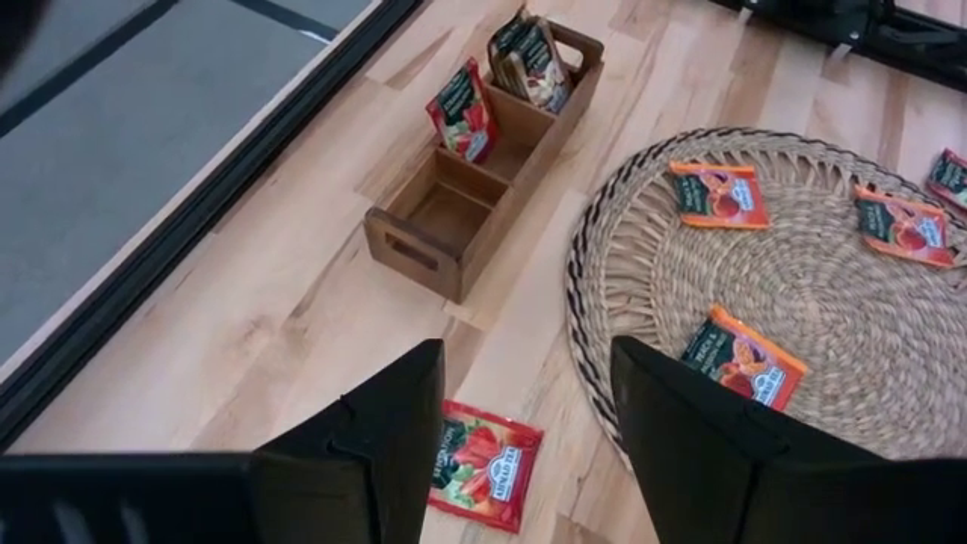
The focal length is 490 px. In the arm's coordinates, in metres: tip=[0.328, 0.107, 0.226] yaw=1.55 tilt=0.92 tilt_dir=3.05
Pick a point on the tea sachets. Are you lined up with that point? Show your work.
Tea sachets: pixel (484, 464)
Going straight down, the gripper lands at: (473, 503)
Error right in the image ≈ 0.007 m
Error up in the image ≈ 0.022 m
Image right, in the arm's axes = (cos(yaw), sin(yaw)) = (cos(1.55), sin(1.55)) = (0.021, 1.000)
Image up, in the arm's axes = (-sin(yaw), cos(yaw)) = (-1.000, 0.021)
Move = error right · image right + error up · image up = 0.007 · (0.021, 1.000) + 0.022 · (-1.000, 0.021) = (-0.022, 0.007) m
Target = tip + move = (0.328, 0.107) + (-0.022, 0.007) = (0.306, 0.114) m
Length of the move = √((-0.022)² + 0.007²) = 0.023 m
Lined up (within 0.02 m)? 0.023 ≥ 0.02, so no
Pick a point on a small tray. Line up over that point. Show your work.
Small tray: pixel (452, 227)
Going straight down, the gripper lands at: (473, 503)
Error right in the image ≈ -0.020 m
Error up in the image ≈ 0.193 m
Image right, in the arm's axes = (cos(yaw), sin(yaw)) = (cos(1.55), sin(1.55)) = (0.021, 1.000)
Image up, in the arm's axes = (-sin(yaw), cos(yaw)) = (-1.000, 0.021)
Move = error right · image right + error up · image up = -0.020 · (0.021, 1.000) + 0.193 · (-1.000, 0.021) = (-0.193, -0.016) m
Target = tip + move = (0.328, 0.107) + (-0.193, -0.016) = (0.135, 0.091) m
Length of the move = √((-0.193)² + (-0.016)²) = 0.194 m
Lined up to begin with (within 0.02 m)? 0.194 ≥ 0.02, so no
